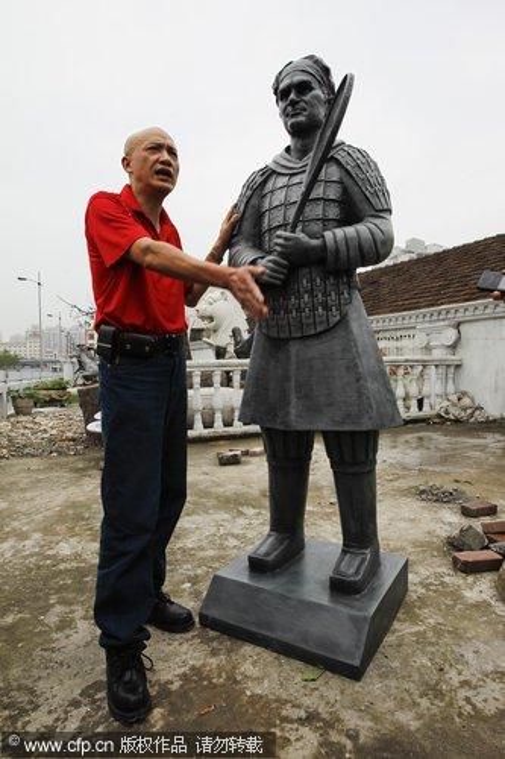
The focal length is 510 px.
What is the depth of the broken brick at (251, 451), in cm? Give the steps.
Edges: (241, 453), (264, 451)
True span ≈ 25.7 cm
Apparent span = √((264 - 241)² + (453 - 451)²) = 23 px
Depth = focal length · true span / apparent span = 510 · 25.7 / 23 = 569.9 cm
